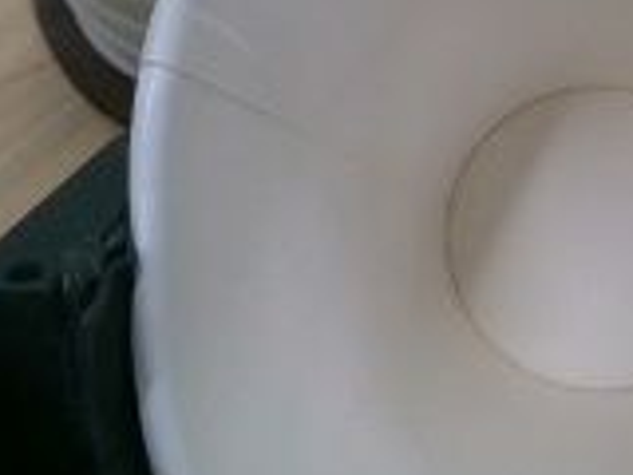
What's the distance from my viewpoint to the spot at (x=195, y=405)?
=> Roughly 0.080 m.
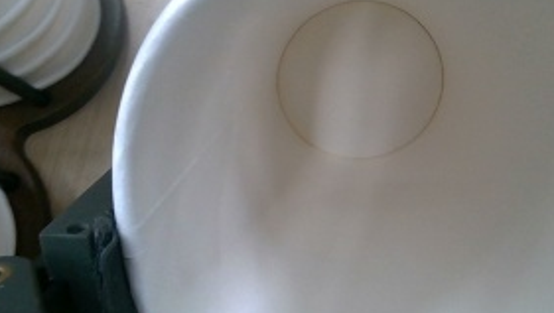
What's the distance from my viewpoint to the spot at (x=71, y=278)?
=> Roughly 0.061 m.
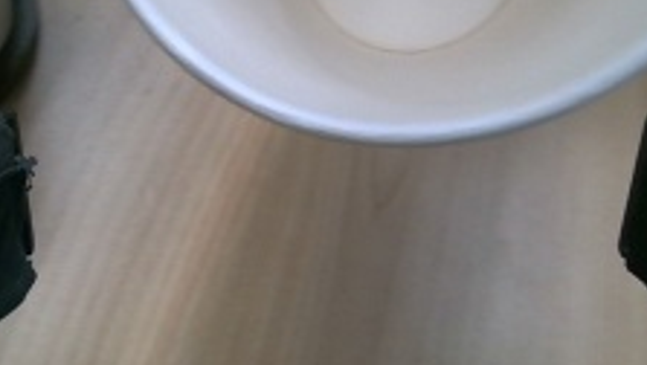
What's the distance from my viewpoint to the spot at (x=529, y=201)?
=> Roughly 0.257 m.
